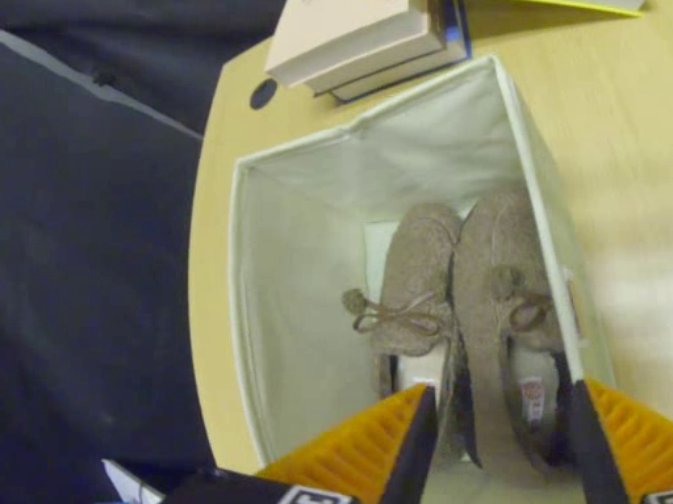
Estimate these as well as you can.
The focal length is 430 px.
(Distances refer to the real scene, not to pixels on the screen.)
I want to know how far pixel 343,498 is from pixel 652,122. 37.6 centimetres
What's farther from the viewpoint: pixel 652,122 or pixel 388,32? pixel 388,32
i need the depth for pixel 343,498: 7.7 centimetres
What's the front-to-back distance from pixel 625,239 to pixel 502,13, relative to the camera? 13.7 centimetres
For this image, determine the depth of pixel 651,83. 28.1 centimetres
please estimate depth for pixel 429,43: 36.7 centimetres
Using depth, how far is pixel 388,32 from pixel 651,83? 25.1 centimetres
